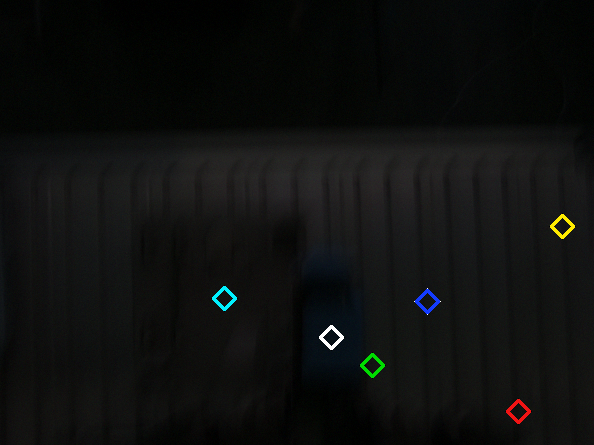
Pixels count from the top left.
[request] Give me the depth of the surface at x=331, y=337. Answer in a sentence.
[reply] The camera depth at the surface at x=331, y=337 is 4.8in.
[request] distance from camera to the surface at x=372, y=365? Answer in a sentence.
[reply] The surface at x=372, y=365 appears at a camera distance of 18.0in.
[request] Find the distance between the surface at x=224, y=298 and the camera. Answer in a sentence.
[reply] The surface at x=224, y=298 sits 17.4in from the camera.
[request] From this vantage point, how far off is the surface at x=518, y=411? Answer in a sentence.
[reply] The distance between the camera and the surface at x=518, y=411 comes out to 18.4in.
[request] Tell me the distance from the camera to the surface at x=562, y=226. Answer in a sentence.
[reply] The distance between the lens and the surface at x=562, y=226 is 18.8in.
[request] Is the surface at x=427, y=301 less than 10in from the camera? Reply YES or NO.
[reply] NO
